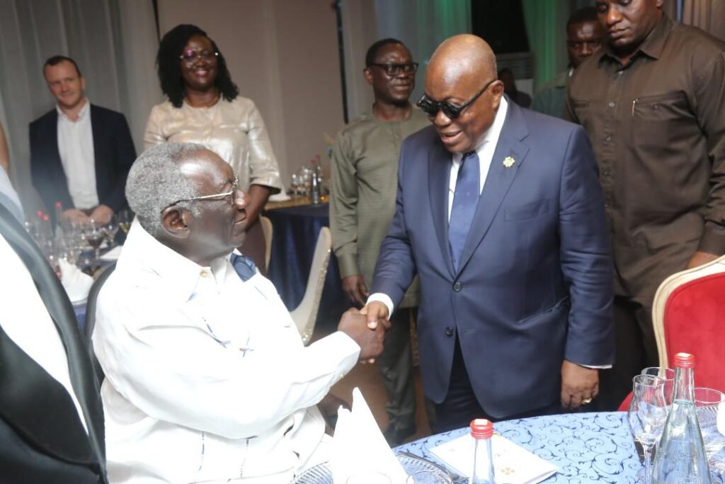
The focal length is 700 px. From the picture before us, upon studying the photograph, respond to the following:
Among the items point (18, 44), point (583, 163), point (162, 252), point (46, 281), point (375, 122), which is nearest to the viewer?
point (46, 281)

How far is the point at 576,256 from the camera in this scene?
2068 mm

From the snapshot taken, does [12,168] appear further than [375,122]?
Yes

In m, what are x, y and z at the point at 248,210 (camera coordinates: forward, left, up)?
(3.49, 0.56, 0.15)

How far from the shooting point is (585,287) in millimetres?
2066

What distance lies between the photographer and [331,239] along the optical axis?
10.8 ft

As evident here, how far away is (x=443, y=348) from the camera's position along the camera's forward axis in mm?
2225

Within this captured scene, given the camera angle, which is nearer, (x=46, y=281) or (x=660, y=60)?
(x=46, y=281)

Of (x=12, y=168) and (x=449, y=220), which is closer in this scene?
(x=449, y=220)

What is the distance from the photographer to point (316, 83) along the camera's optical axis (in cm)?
767

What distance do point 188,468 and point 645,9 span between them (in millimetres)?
2033

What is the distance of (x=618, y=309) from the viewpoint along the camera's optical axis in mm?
2684

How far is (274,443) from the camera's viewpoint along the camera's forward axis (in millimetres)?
1687

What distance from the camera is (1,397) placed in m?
0.73

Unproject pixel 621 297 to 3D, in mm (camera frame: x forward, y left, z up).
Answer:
(2633, -972, -209)

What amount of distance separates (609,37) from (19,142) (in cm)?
501

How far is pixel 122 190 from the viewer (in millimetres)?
4453

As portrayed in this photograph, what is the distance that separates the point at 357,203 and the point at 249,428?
1.93 meters

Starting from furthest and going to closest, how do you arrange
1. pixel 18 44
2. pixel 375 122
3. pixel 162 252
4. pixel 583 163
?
pixel 18 44
pixel 375 122
pixel 583 163
pixel 162 252

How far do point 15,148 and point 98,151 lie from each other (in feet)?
5.06

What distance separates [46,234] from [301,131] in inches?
167

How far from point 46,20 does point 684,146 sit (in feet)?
17.7

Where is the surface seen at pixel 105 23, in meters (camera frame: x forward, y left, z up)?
(6.26, 2.29, 1.95)
